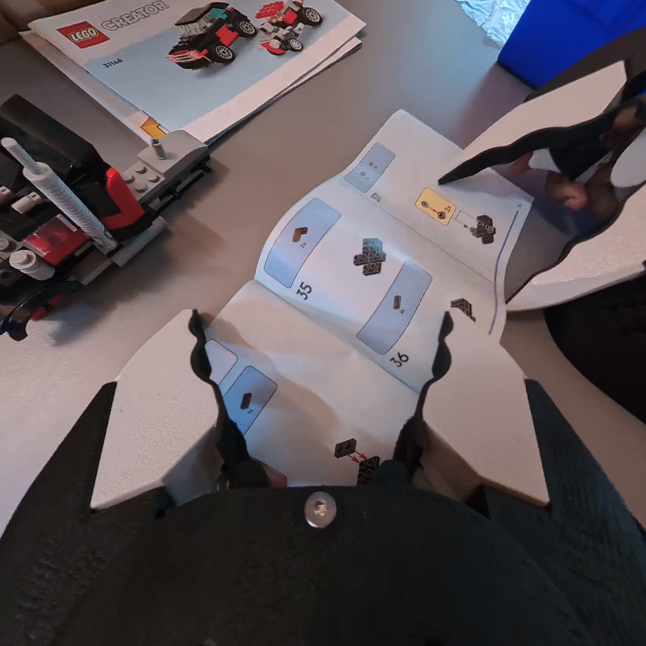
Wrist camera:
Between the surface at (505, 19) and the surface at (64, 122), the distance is 16.0 inches.
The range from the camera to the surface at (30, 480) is 4.2 inches.
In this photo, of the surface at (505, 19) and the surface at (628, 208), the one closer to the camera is the surface at (628, 208).
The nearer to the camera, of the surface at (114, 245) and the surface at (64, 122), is the surface at (114, 245).
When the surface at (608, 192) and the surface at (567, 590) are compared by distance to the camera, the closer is the surface at (567, 590).
